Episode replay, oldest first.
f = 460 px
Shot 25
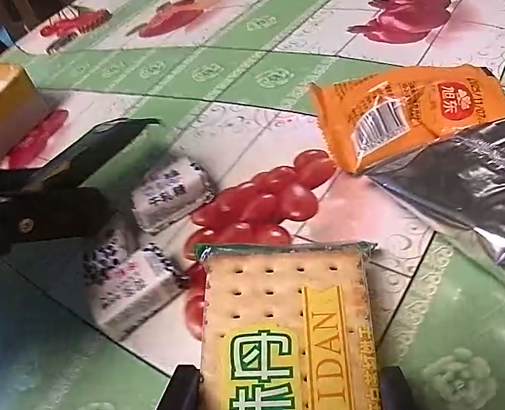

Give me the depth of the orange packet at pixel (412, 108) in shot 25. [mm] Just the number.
178
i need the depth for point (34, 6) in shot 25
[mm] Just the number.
1890
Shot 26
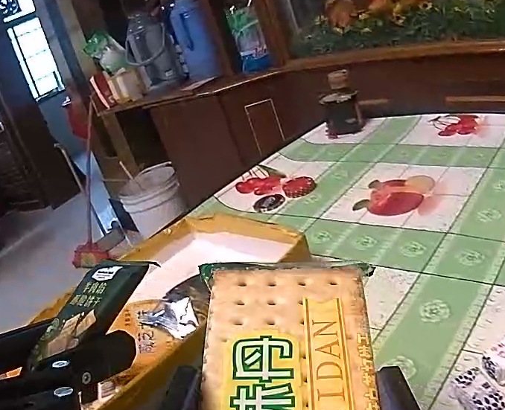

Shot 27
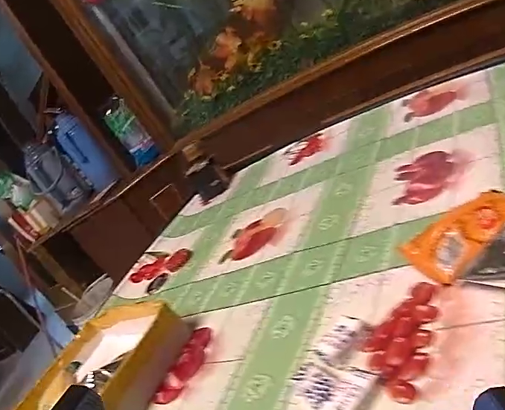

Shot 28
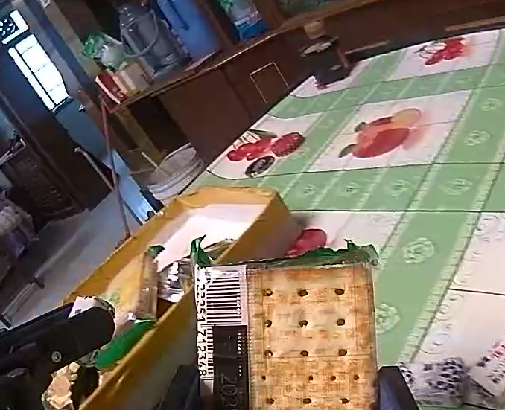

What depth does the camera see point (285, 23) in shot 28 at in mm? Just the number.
1484
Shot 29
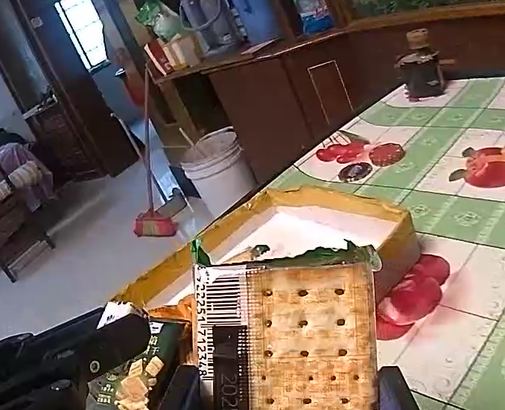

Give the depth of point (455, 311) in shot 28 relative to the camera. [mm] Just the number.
230
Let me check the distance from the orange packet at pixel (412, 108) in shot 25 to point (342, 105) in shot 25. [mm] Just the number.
35
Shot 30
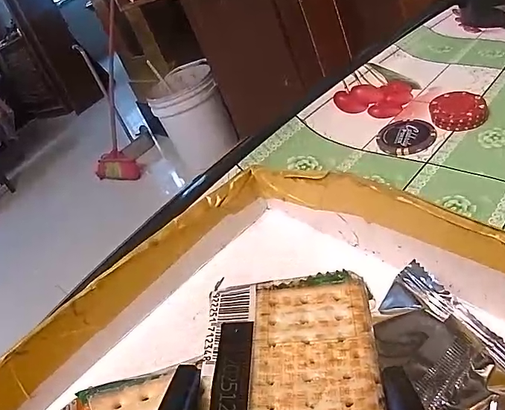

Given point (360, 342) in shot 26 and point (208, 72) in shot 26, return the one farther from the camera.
point (208, 72) in shot 26
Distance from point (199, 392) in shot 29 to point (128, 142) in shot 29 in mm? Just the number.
4035
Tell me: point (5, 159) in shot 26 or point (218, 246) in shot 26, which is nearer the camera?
point (218, 246) in shot 26
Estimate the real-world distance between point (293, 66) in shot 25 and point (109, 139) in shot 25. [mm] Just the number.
128
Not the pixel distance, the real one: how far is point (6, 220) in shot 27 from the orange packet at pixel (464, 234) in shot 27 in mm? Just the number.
2384
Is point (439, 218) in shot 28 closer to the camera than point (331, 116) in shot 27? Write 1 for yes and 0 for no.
1
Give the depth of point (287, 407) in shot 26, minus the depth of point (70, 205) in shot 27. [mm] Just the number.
-1751
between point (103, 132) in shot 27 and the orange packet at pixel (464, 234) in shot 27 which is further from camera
point (103, 132) in shot 27
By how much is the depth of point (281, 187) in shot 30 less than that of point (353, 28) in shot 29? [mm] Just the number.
1172
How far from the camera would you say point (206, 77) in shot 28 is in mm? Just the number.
1626
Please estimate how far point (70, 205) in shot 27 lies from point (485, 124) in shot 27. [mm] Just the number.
1754
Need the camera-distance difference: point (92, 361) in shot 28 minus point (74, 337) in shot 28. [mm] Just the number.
134
